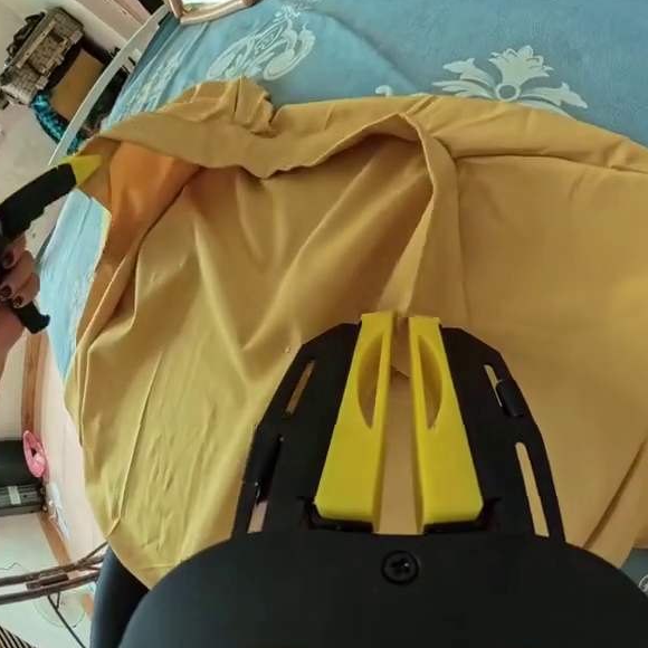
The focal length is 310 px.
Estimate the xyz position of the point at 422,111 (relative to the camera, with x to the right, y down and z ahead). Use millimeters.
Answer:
(78, -191, 230)

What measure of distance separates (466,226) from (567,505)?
8.36 inches

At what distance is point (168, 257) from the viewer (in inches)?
13.75

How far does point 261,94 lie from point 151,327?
1.038 ft

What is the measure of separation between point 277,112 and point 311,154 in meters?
0.109

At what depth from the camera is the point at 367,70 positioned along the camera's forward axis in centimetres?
28.7

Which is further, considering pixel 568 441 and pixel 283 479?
pixel 568 441

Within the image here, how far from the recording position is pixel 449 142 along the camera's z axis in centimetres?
21.2

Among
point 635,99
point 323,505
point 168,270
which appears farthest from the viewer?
point 168,270

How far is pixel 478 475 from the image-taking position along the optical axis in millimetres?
59

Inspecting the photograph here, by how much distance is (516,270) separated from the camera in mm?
185

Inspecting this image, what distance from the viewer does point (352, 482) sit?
0.064 meters

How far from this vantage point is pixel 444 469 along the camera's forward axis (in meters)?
0.063

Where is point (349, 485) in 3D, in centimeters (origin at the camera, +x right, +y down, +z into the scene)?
(0.4, 3.5, 6.4)

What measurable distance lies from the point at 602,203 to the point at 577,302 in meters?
0.080

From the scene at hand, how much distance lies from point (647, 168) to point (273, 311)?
12.71 inches

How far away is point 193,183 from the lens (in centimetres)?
34.9

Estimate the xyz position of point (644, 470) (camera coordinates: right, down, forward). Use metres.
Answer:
(0.206, 0.102, 0.118)

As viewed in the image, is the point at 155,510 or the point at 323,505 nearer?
the point at 323,505

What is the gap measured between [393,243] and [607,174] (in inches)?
6.94

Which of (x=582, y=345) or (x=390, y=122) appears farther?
(x=390, y=122)

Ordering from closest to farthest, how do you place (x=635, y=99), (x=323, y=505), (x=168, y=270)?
(x=323, y=505), (x=635, y=99), (x=168, y=270)

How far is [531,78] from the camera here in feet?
0.640
